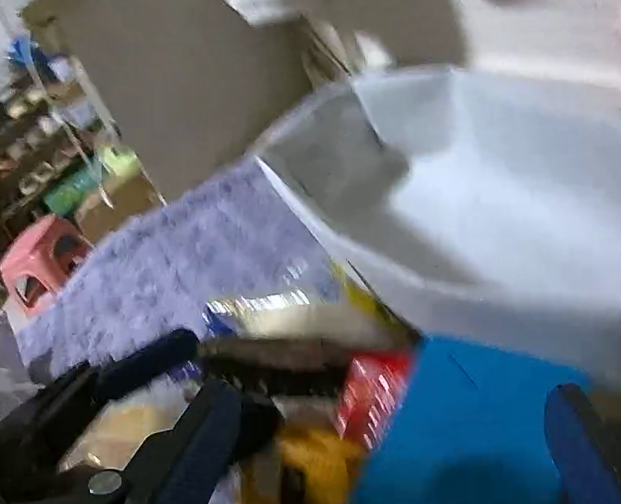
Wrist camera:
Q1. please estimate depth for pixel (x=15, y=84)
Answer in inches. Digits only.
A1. 80.7

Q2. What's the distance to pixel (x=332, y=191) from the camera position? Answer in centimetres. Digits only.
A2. 41.6

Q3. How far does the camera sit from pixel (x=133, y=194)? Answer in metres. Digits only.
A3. 1.028

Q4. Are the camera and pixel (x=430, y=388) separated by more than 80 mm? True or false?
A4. true

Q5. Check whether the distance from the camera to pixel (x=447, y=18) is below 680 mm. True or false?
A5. true

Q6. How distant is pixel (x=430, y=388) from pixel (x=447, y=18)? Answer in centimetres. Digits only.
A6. 49.5

